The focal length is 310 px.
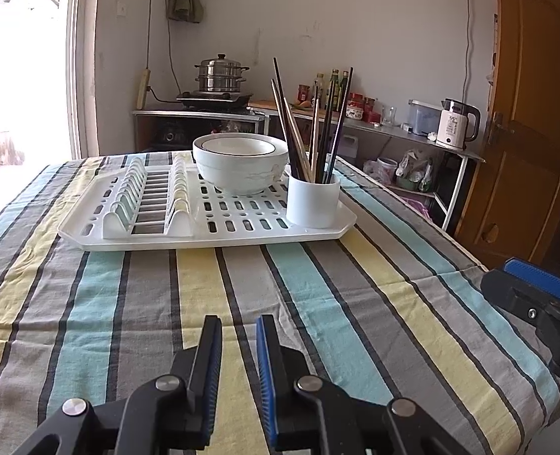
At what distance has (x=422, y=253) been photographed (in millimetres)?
400

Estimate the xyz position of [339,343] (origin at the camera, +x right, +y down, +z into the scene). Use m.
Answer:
(0.052, 0.097, 0.243)

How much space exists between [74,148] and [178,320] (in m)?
1.47

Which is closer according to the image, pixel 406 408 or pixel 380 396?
pixel 406 408

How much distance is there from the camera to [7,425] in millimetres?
109

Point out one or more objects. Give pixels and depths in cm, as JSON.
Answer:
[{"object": "drying rack", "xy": [206, 226], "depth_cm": 37.4}, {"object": "striped tablecloth", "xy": [126, 315], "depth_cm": 23.3}, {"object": "white cup", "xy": [313, 201], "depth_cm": 38.0}]

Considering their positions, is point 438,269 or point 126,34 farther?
point 126,34

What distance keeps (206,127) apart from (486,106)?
5.740 feet

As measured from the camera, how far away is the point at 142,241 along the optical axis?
321mm

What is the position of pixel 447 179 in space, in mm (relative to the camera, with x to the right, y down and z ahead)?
(972, -282, 1567)

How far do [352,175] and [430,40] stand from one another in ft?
4.85

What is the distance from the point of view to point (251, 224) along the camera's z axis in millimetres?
393

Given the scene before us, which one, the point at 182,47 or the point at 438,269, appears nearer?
the point at 438,269

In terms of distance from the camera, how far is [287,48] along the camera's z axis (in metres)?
1.64

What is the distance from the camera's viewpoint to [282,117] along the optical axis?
1.324 feet

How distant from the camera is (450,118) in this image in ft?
4.06

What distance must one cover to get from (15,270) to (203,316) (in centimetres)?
23.4

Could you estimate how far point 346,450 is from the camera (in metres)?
0.05
